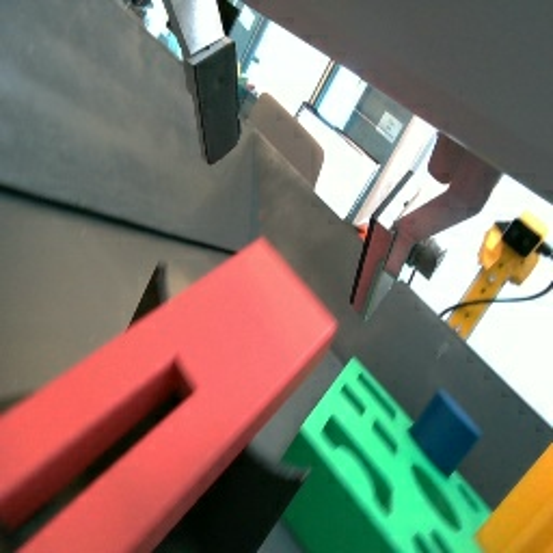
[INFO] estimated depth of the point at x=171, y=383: 162mm
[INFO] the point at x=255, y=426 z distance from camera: 159mm
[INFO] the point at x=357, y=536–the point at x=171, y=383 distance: 150mm
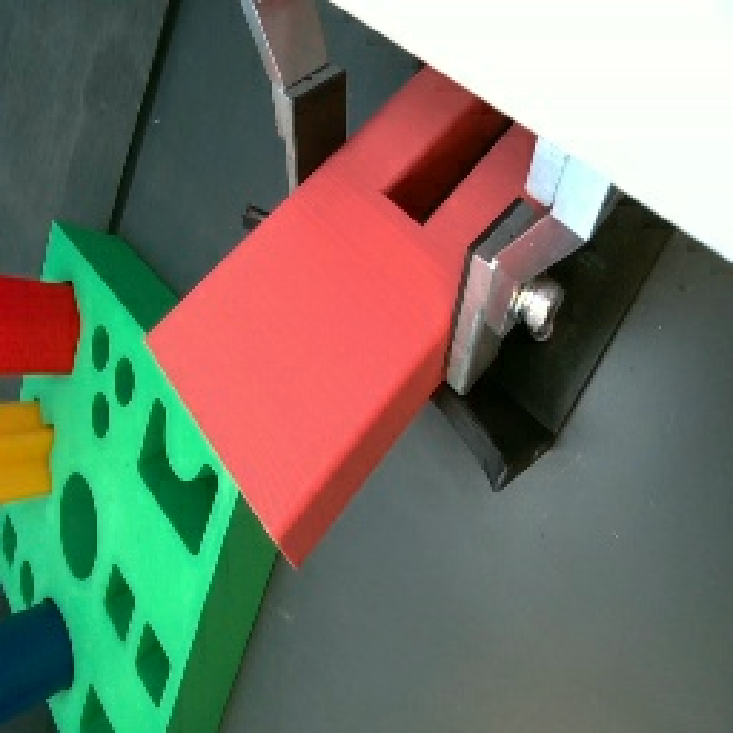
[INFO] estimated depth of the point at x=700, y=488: 155mm
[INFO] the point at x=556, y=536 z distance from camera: 181mm
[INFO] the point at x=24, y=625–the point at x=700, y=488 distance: 378mm
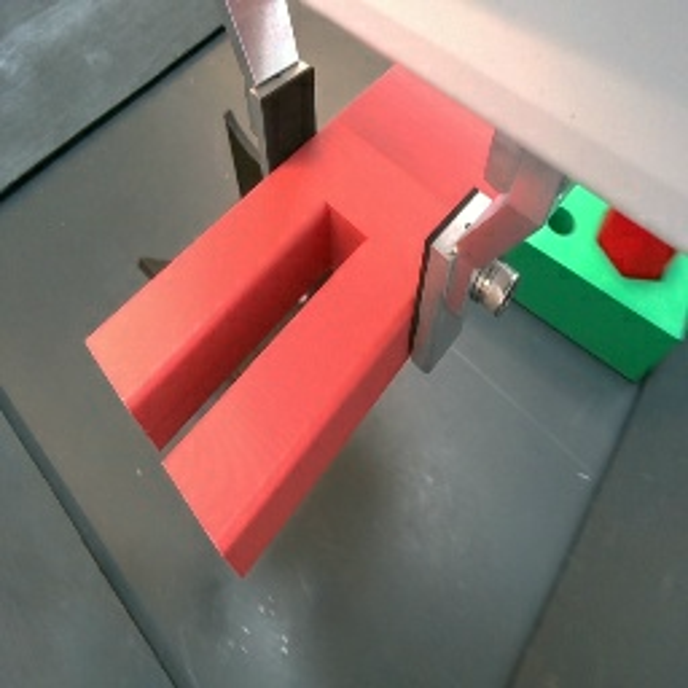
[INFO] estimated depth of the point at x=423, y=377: 317mm
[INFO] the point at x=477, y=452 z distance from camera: 296mm
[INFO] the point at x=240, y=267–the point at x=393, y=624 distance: 202mm
